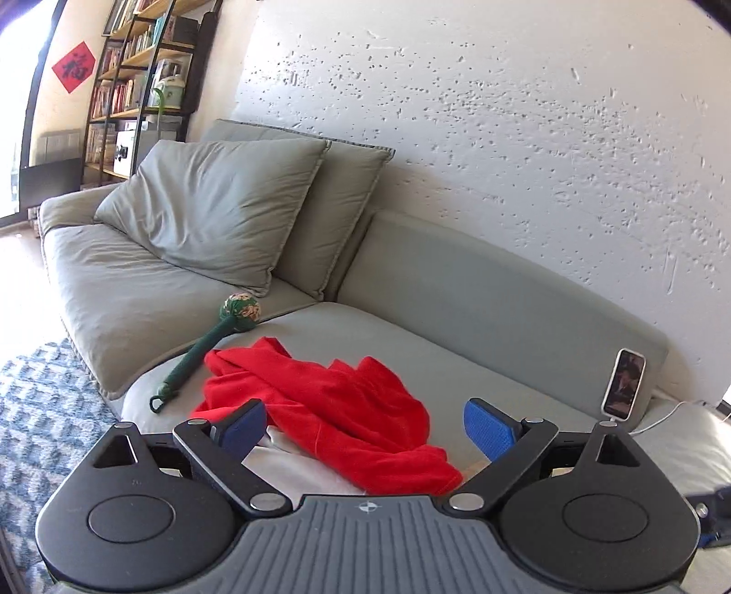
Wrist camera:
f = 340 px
The grey sofa seat at pixel (457,365) sits seventy-four centimetres from the camera.
The green padded mallet at pixel (194,354) sits fifty centimetres from the camera.
The bookshelf at pixel (141,77) sits one hundred twenty centimetres from the camera.
The spot at (399,470) sits thirty centimetres from the camera.
The spot at (378,482) sits twenty-nine centimetres from the camera.
The phone at pixel (623,384) sits sixty-four centimetres from the camera.
The distance from the camera to the crumpled red garment at pixel (329,411) is thirty-six centimetres.
The image puts the spot at (99,405) at a depth of seventy-four centimetres.
